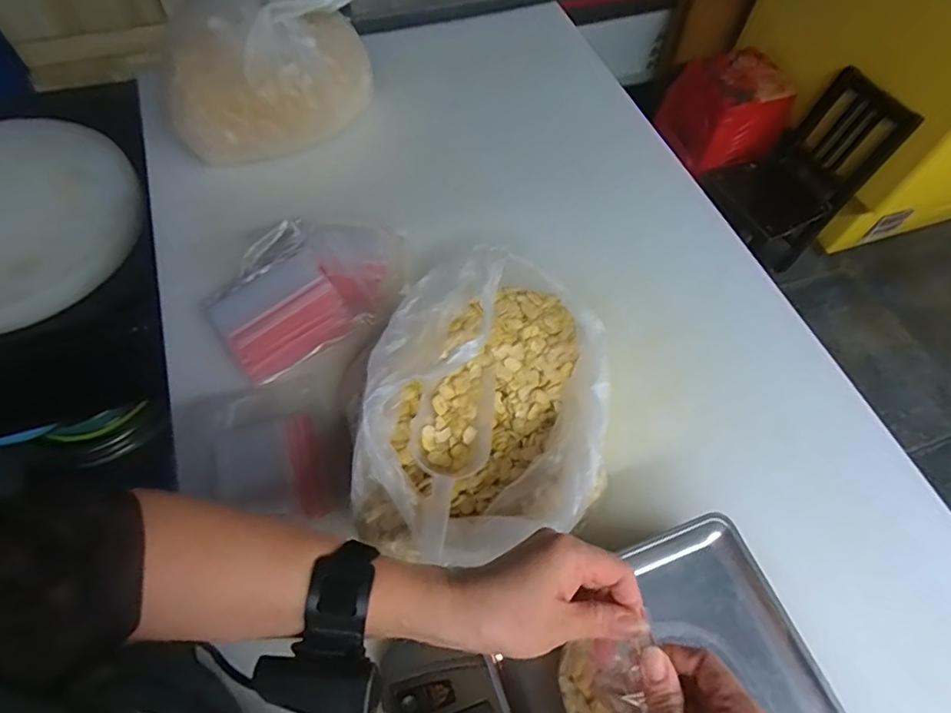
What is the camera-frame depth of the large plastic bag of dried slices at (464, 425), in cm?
53.8
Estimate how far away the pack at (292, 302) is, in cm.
69.5
